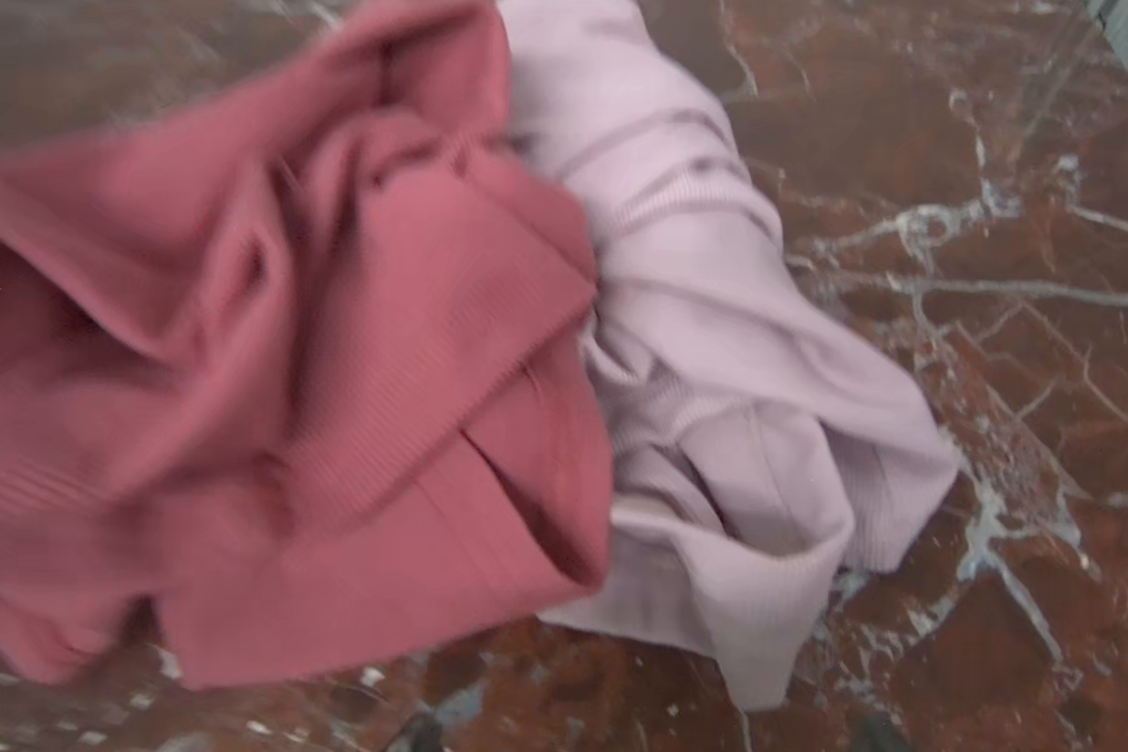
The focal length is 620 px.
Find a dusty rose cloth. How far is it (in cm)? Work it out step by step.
Location: (785, 465)
Endpoints: (719, 106), (765, 707)
Apparent size = √((765 − 719)² + (707 − 106)²) = 603 px
Actual size ≈ 18.0 cm
Distance = focal length × actual size ÷ apparent size = 620 × 18.0 ÷ 603 = 18.5 cm
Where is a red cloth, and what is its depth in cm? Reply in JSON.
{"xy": [225, 329], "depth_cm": 13.2}
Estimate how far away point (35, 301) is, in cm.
13.1
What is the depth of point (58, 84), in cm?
29.6
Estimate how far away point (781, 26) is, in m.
0.352
